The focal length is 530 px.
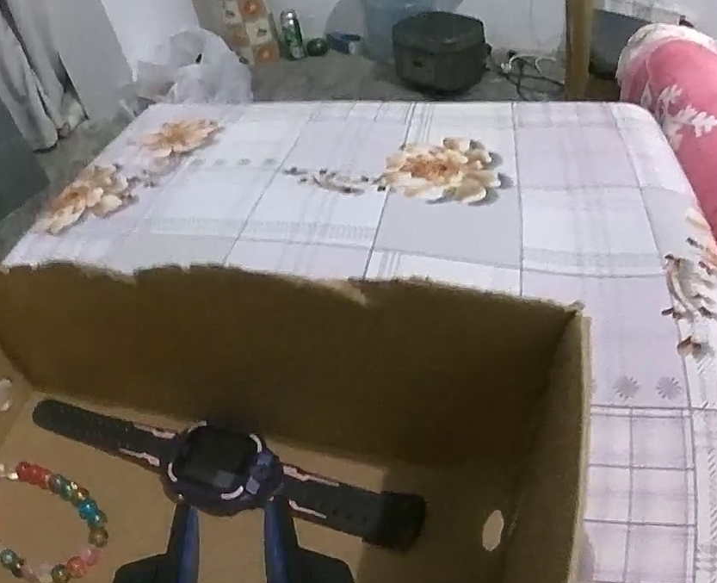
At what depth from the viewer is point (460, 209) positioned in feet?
1.238

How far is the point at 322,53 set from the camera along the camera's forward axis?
1.816 metres

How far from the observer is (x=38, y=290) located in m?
0.209

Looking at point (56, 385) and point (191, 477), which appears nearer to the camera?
point (191, 477)

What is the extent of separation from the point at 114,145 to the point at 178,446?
0.416m

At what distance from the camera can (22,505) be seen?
0.741 feet

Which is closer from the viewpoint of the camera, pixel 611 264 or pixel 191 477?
pixel 191 477

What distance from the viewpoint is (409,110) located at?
1.658 ft

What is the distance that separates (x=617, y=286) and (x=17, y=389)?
376mm

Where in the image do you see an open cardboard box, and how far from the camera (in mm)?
(275,336), 195 mm

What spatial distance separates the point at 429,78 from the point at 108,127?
3.463 ft

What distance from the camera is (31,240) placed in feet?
1.342

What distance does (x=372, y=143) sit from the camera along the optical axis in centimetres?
46.0

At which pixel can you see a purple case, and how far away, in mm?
(225, 474), 224 mm

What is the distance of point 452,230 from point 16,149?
55.80 inches

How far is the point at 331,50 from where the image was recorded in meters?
1.833

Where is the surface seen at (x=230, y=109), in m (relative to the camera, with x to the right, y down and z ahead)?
(-0.129, -0.202, 0.546)

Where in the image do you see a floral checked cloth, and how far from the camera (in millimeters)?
(404, 166), 427 millimeters

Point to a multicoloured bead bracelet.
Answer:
(37, 474)

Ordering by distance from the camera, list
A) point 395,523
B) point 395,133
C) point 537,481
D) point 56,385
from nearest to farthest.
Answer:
point 537,481
point 395,523
point 56,385
point 395,133

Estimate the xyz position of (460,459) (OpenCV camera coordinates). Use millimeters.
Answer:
(46, 70, 219)
